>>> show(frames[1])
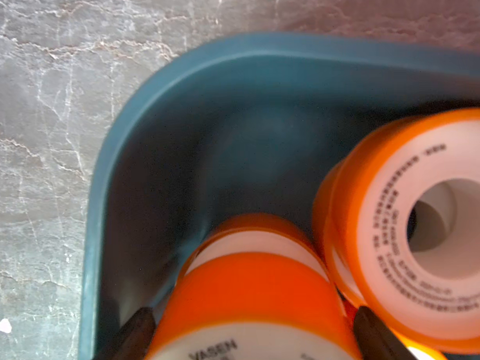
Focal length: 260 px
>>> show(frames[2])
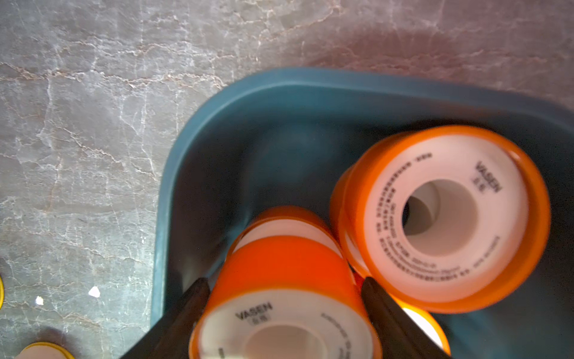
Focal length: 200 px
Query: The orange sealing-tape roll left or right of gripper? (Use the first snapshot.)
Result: Right
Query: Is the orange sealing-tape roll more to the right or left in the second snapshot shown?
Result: Right
